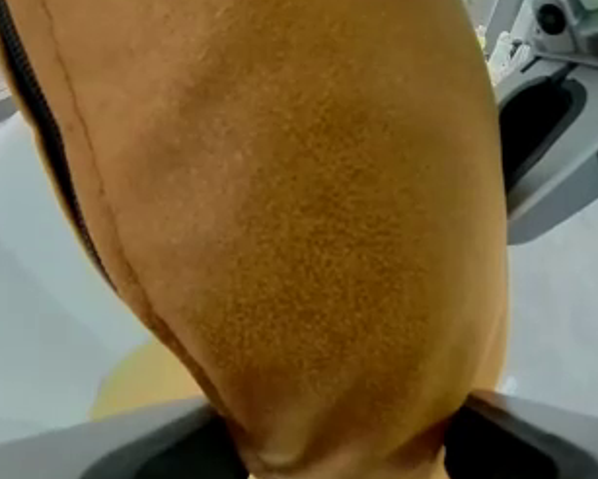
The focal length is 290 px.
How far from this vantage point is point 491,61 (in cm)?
123.8

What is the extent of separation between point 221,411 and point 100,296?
0.432m

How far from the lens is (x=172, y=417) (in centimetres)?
5.9

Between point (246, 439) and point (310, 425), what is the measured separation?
0.018 meters

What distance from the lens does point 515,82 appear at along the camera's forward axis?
0.138 metres

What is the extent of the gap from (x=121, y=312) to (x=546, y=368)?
41.73 inches

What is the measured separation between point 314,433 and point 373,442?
16 mm

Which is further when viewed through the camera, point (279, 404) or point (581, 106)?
point (581, 106)

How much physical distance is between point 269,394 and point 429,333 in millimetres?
37

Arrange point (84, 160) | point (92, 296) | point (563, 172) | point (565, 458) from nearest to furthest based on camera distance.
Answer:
point (565, 458) → point (84, 160) → point (563, 172) → point (92, 296)

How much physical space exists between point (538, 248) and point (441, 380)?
128.8cm

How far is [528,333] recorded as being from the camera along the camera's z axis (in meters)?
0.715

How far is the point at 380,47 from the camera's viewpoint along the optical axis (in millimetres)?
43

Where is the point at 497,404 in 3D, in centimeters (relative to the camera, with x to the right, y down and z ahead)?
(5.0, 4.3, 5.9)

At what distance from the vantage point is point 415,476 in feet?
0.239

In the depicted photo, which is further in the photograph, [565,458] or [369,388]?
[369,388]

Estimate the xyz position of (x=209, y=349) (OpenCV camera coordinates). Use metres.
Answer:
(-0.018, 0.022, 0.056)

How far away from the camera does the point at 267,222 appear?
5.0cm

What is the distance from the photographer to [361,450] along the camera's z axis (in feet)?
0.204

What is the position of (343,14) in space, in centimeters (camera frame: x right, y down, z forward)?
(0.6, -3.7, 4.2)

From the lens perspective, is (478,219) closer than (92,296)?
Yes

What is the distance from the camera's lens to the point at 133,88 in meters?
0.047

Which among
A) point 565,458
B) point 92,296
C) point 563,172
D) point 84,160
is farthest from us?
point 92,296
